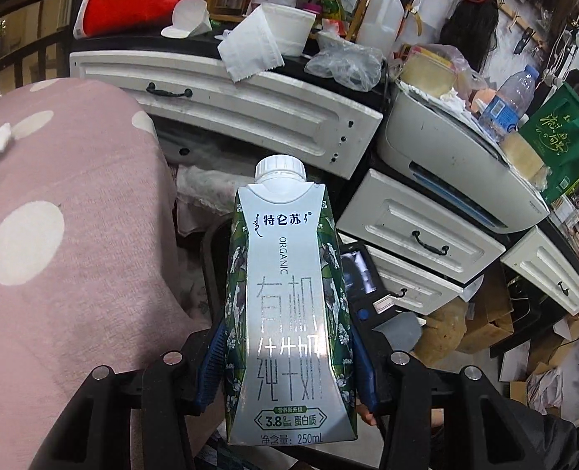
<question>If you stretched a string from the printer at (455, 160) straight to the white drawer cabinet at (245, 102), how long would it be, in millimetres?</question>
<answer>They're about 374 millimetres apart.</answer>
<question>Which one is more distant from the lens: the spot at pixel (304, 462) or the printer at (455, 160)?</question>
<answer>That would be the printer at (455, 160).</answer>
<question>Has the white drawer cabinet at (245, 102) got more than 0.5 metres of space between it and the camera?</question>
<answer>No</answer>
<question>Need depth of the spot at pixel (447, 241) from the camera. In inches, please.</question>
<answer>I'd estimate 20.3 inches.</answer>
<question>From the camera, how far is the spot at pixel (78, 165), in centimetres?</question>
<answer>14.4 centimetres or so.</answer>
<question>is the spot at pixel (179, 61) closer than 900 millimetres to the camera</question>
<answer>Yes</answer>
